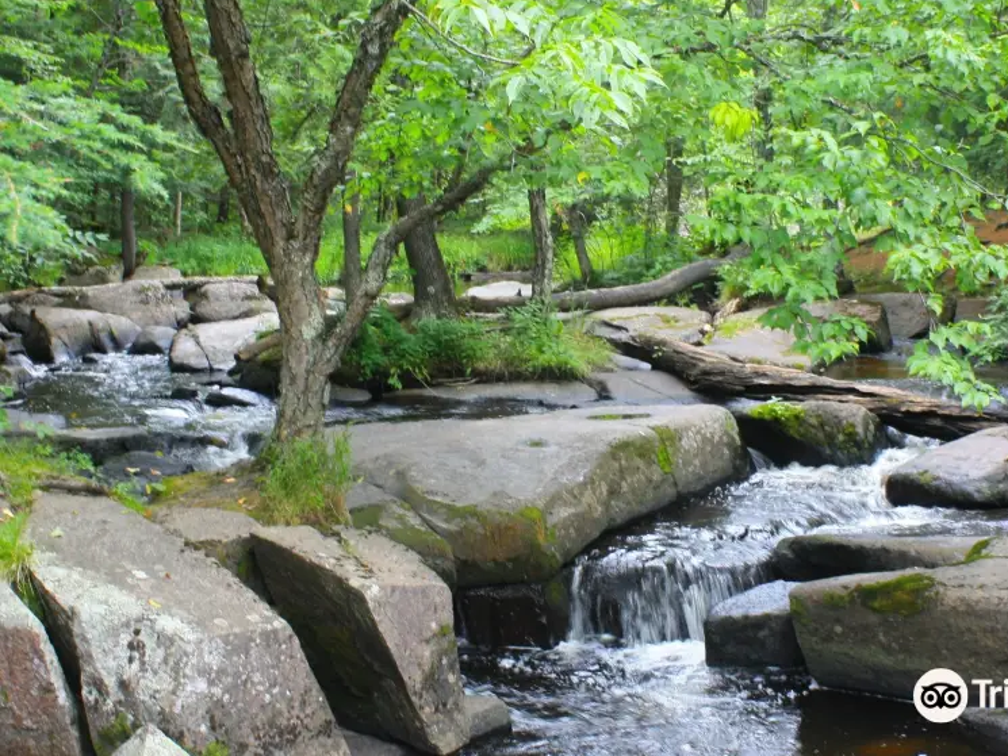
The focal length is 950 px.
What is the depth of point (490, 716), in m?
4.621
